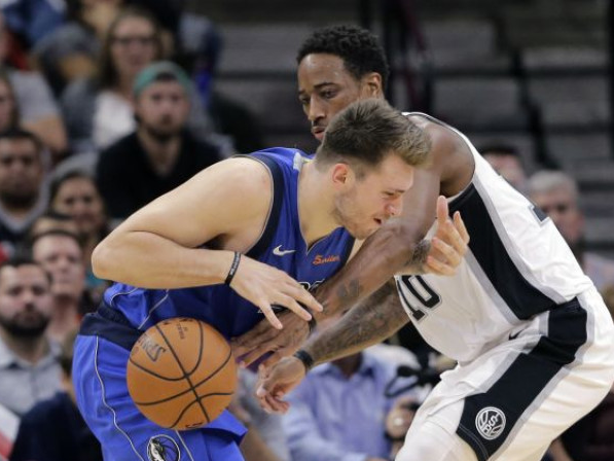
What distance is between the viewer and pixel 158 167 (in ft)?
69.2

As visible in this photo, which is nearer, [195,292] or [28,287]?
[195,292]

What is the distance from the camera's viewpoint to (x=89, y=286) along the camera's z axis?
19.7 meters

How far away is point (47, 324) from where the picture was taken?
18347mm

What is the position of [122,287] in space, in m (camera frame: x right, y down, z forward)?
(-0.71, 0.22, 12.12)

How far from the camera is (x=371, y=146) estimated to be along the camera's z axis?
1132 centimetres

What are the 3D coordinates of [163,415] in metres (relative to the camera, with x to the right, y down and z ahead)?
(-0.52, 0.67, 11.35)

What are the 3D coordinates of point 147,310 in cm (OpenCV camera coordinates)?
(-60, 30, 1190)

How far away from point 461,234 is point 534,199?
8351 mm

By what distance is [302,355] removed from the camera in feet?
41.2

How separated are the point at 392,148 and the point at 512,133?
44.3 feet

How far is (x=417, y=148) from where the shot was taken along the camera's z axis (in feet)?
37.5

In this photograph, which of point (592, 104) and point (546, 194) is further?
point (592, 104)

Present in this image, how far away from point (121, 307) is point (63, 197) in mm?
8478

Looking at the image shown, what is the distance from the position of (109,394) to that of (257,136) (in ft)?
38.3

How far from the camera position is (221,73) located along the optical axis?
26291mm

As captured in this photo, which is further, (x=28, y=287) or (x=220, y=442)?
(x=28, y=287)

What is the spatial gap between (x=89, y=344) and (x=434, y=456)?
1385 millimetres

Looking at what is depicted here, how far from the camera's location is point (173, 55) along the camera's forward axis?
23.6 metres

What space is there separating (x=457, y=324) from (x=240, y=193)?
1972 millimetres

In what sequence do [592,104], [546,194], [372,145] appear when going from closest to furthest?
[372,145] < [546,194] < [592,104]

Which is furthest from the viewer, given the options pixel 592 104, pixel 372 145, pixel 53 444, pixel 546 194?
pixel 592 104

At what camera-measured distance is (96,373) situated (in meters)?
11.9
